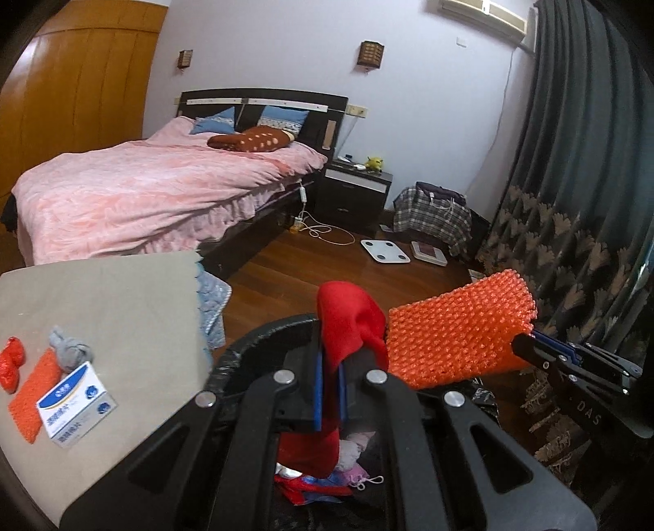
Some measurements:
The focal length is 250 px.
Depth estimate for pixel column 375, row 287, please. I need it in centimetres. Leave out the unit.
137.3

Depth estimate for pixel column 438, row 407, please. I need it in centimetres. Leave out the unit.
6.4

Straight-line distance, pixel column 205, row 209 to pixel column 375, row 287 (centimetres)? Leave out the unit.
94.9

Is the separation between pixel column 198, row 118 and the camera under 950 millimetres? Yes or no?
no

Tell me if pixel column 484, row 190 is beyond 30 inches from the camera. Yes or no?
yes

